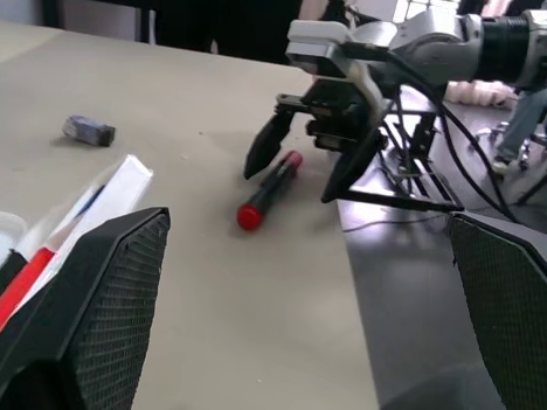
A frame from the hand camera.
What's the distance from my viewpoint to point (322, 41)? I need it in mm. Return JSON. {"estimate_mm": 354}
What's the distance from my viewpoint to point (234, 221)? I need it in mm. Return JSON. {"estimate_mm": 328}
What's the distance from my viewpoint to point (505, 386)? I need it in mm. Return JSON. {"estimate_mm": 79}
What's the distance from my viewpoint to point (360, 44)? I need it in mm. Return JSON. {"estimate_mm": 356}
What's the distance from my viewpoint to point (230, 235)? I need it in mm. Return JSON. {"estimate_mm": 312}
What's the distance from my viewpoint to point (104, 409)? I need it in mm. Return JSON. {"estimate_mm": 67}
